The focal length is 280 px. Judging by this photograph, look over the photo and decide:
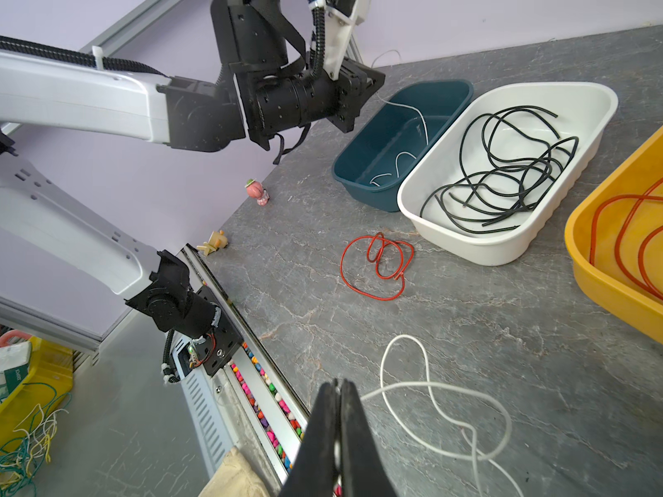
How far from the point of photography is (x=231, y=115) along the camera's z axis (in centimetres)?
29.8

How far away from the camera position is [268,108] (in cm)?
30.8

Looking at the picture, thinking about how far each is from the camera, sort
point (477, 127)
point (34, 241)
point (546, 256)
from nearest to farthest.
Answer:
point (546, 256), point (34, 241), point (477, 127)

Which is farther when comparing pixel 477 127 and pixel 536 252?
pixel 477 127

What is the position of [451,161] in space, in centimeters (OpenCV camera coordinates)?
(17.8, -12.2, 40.7)

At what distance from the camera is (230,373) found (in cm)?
43.7

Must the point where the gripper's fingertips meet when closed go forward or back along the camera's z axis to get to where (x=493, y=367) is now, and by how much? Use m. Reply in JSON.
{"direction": "forward", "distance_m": 0.175}

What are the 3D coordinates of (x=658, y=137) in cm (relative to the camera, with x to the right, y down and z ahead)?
(29.7, -9.5, 24.4)

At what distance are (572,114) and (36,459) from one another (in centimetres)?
101.1

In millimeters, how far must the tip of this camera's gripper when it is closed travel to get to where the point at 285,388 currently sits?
313

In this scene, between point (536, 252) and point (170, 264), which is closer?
point (536, 252)

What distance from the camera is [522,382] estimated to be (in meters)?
0.254

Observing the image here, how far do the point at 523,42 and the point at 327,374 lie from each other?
706mm

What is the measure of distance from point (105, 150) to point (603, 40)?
93.6 centimetres

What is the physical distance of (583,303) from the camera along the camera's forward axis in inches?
10.30

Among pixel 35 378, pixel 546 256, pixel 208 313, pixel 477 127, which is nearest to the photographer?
pixel 546 256

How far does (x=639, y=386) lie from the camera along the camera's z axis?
217mm

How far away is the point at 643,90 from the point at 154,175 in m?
0.878

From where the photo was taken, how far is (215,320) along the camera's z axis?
49.7cm

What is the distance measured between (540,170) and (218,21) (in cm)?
40.6

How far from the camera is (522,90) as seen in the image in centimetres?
37.0

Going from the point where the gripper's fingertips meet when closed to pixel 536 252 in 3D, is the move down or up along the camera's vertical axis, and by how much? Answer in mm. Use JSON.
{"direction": "up", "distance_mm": 44}

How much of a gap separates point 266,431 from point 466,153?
45.9 centimetres

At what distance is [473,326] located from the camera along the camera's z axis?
0.299 metres

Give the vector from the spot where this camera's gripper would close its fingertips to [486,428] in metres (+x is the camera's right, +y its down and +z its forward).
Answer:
(0.137, 0.102, 0.154)

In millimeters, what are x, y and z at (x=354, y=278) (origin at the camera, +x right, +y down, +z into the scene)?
(35, 41, 415)

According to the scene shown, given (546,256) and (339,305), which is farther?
(339,305)
